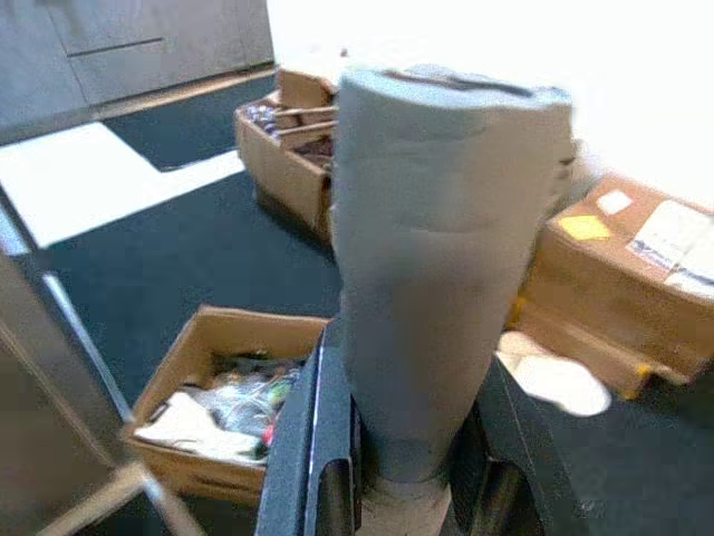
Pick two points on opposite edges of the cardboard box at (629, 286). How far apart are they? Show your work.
Real size ≈ 43.7 cm
Endpoints: (597, 374), (664, 194)
Size in the image = √((664 − 597)² + (374 − 194)²) = 192 px
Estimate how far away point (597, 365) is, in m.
0.994
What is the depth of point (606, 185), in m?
1.075
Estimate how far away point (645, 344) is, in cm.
91.0
